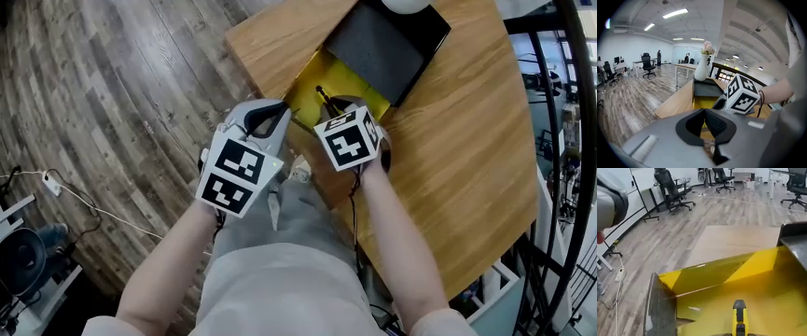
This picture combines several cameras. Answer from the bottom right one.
- In this picture, how far from the camera is point x=686, y=230?
A: 3.41 meters
B: 2.14 meters
- B
- In this picture, how far from the camera is point x=665, y=183?
A: 1.39 meters
B: 2.43 meters
- B
- In this picture, how far from the camera is point x=760, y=240?
A: 0.22 meters
B: 0.05 meters
C: 0.10 meters
- A
- In this picture, how far from the camera is point x=654, y=259?
A: 2.88 meters
B: 1.70 meters
- B
- In this picture, how far from the camera is point x=698, y=220?
A: 2.37 meters
B: 5.01 meters
- A
- In this picture, how far from the camera is point x=754, y=197?
A: 7.86 meters
B: 4.81 meters
C: 2.95 meters
- C
- Point x=654, y=259 to point x=686, y=230, how far?
A: 1.32 meters
B: 3.93 meters
C: 2.28 meters
D: 0.77 meters
- D
